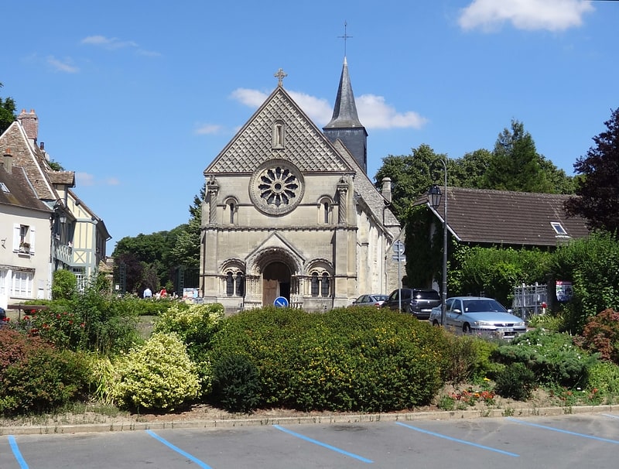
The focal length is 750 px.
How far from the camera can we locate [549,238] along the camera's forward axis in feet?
125

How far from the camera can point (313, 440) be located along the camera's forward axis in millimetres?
11906

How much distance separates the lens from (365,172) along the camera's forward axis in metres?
66.2

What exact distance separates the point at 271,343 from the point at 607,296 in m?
12.3

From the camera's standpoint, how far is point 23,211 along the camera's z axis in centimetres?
3766

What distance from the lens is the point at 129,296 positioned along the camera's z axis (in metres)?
17.6

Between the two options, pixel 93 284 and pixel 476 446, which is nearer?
pixel 476 446

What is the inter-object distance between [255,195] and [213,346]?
110 feet

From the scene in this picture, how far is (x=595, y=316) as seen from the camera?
65.0ft

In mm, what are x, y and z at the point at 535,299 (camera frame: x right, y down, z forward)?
(9167, 2648, 30281)

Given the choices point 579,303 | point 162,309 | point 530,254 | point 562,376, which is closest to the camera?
point 562,376

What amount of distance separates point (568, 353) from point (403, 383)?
14.2 ft

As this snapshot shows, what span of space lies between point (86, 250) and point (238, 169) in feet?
37.1

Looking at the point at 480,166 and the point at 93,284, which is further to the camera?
the point at 480,166

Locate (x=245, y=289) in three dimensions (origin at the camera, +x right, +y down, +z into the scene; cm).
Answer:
(-405, 351, 4741)

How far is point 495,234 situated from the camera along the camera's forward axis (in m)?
37.5

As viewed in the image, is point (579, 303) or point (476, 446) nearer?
point (476, 446)

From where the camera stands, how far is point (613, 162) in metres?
28.5

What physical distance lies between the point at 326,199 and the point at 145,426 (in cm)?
3571

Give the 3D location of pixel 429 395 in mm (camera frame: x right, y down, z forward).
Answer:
(2346, 3151, 14672)

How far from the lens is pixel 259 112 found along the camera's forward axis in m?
49.4

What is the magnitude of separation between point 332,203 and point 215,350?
33.4 meters

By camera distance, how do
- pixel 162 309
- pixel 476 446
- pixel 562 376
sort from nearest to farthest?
pixel 476 446, pixel 562 376, pixel 162 309
